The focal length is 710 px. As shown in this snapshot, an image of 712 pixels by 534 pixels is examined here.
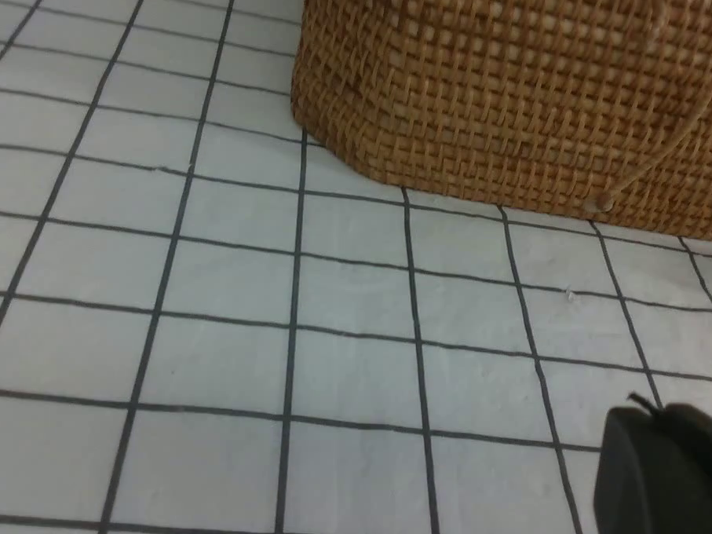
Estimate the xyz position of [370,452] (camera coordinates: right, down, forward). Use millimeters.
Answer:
(5, 63, 240)

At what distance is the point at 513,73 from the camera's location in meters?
0.287

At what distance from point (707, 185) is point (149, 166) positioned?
25.7 cm

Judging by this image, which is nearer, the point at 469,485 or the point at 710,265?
the point at 469,485

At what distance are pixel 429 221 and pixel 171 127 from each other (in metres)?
0.136

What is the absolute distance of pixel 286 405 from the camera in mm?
248

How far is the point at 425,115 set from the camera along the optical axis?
0.303 m

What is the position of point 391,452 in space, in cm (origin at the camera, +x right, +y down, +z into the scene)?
(1.2, 6.4, 24.2)

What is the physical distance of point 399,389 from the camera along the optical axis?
0.263 m

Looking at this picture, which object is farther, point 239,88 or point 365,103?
point 239,88

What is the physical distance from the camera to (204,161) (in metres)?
0.341

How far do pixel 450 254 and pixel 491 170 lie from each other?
4.2cm

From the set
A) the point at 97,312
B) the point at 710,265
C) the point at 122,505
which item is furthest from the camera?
the point at 710,265

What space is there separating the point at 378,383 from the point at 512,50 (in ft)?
0.462

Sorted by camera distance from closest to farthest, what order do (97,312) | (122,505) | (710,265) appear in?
1. (122,505)
2. (97,312)
3. (710,265)

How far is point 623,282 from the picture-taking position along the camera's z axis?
1.104ft

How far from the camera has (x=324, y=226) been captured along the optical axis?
0.324 meters

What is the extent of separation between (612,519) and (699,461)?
0.016 meters

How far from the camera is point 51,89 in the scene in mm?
361

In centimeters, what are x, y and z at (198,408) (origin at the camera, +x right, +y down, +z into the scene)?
(-5.3, 4.8, 24.1)

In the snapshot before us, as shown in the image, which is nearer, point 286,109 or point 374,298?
point 374,298

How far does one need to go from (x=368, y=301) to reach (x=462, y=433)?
0.069m

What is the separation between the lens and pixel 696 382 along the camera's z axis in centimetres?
29.9
